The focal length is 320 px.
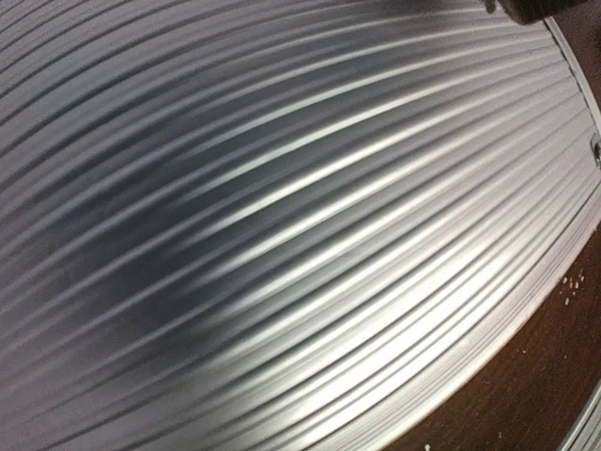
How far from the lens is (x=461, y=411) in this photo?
0.116 metres

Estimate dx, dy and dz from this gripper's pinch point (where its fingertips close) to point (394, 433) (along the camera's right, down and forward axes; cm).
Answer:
(1.2, -2.3, -5.3)

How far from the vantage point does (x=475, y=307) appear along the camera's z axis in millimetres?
45

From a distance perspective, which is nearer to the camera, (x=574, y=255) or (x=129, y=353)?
(x=129, y=353)

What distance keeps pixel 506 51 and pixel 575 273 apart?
16.1 cm

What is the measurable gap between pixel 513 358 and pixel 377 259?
0.137m

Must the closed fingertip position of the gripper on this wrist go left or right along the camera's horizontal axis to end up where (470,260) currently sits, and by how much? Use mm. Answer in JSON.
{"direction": "right", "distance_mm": 24}

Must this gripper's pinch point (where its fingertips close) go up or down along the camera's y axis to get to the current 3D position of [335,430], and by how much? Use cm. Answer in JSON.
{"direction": "up", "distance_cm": 2.5}

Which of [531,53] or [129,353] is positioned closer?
[129,353]

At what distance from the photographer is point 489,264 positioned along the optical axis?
1.80 inches

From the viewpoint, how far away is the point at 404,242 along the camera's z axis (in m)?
0.042

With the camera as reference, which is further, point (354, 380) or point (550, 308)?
point (550, 308)

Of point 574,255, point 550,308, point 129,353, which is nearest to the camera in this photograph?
point 129,353

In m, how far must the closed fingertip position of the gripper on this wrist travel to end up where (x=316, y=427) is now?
0.061

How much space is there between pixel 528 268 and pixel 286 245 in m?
0.044

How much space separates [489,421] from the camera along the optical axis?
121 millimetres

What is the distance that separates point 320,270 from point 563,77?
0.265 ft

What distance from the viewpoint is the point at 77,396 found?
3.0cm

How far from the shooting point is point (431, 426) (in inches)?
4.39

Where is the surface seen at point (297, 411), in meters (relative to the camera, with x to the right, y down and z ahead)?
(-0.001, 0.023, 0.037)

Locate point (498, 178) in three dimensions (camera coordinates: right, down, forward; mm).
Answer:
(32, -10, 46)

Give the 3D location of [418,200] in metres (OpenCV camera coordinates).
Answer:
(0.016, -0.005, 0.042)

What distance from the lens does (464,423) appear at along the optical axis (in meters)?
0.116

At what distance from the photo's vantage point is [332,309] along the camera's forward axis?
0.127ft

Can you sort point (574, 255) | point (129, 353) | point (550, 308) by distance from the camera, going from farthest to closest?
point (550, 308)
point (574, 255)
point (129, 353)
